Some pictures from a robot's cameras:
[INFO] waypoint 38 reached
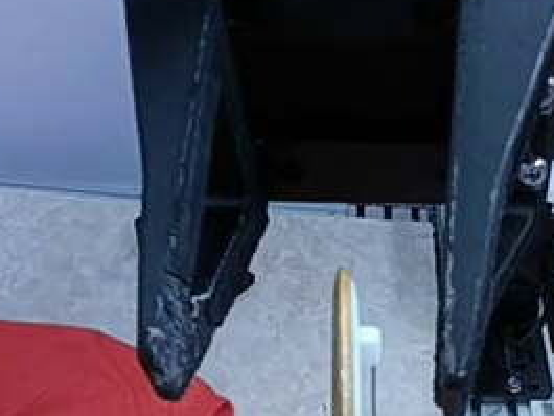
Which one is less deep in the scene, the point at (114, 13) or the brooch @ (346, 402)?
brooch @ (346, 402)

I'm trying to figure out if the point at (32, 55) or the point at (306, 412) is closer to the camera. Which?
point at (306, 412)

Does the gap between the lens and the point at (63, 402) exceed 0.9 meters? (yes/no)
No.

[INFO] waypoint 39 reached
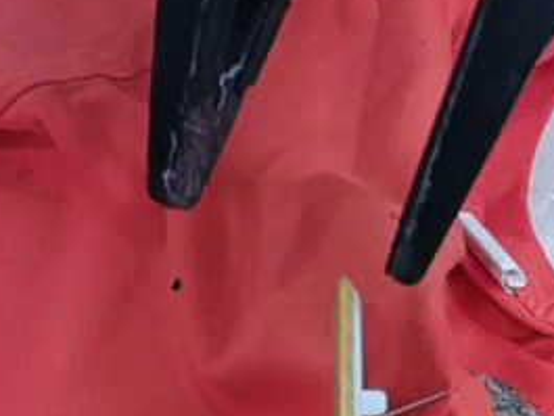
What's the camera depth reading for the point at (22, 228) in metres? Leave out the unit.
0.217

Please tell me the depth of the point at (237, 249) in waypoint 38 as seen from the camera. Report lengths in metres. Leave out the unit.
0.148

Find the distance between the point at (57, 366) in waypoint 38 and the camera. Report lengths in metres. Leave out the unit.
0.597

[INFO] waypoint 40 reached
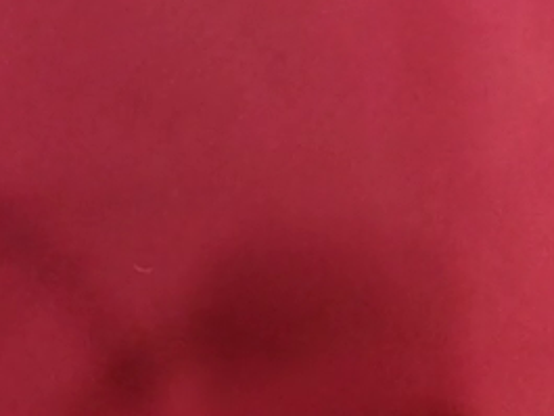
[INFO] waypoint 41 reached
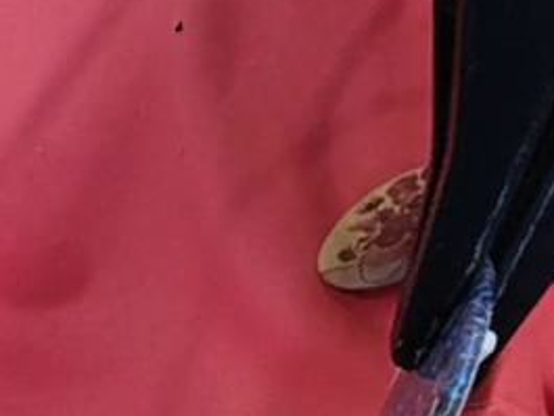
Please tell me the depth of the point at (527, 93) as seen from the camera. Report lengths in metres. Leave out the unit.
0.085

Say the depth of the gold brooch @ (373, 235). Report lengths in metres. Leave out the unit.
0.188

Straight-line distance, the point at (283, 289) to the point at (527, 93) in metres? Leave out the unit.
0.115

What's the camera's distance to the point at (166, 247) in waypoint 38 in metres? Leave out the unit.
0.119

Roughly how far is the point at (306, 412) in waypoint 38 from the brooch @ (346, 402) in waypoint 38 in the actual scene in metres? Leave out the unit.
0.499

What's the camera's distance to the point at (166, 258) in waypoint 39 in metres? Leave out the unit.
0.213

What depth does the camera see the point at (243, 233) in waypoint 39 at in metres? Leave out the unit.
0.211

